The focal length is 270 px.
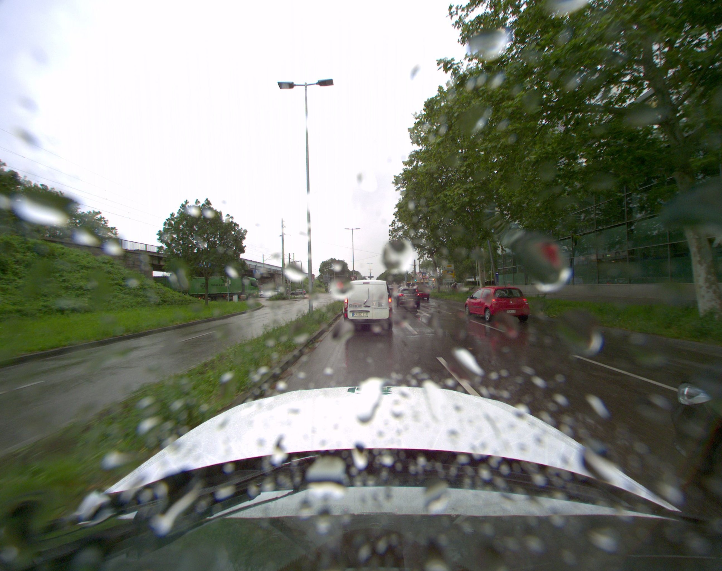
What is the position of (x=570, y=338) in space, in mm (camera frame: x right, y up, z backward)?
(5632, -1498, -7461)

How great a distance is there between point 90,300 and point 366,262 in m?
18.6

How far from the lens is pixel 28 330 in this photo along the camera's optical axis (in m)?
10.9

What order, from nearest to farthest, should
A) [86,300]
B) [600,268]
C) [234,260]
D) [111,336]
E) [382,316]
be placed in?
1. [382,316]
2. [111,336]
3. [86,300]
4. [234,260]
5. [600,268]

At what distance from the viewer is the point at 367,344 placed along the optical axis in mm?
8798

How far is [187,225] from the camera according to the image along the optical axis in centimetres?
2111

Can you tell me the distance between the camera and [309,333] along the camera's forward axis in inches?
284

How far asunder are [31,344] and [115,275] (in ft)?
56.5

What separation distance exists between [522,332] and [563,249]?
125ft

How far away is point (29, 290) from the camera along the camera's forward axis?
14.9m

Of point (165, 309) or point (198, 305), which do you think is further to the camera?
point (198, 305)

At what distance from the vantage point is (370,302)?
8.98 meters

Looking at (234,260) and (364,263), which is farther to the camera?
(234,260)

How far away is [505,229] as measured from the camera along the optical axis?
72.4 feet

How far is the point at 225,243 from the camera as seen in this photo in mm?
24334

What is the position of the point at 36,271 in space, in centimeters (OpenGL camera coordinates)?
(-2071, 79, -1699)

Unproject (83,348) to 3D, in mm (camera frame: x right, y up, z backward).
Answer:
(-9280, -2090, -8859)

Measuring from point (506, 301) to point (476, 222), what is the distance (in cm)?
1025

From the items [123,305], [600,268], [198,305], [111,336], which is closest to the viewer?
[111,336]

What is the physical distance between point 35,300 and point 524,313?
2389cm

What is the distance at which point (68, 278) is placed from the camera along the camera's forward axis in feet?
59.8

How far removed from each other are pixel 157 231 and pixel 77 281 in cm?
586

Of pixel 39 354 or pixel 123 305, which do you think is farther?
pixel 123 305
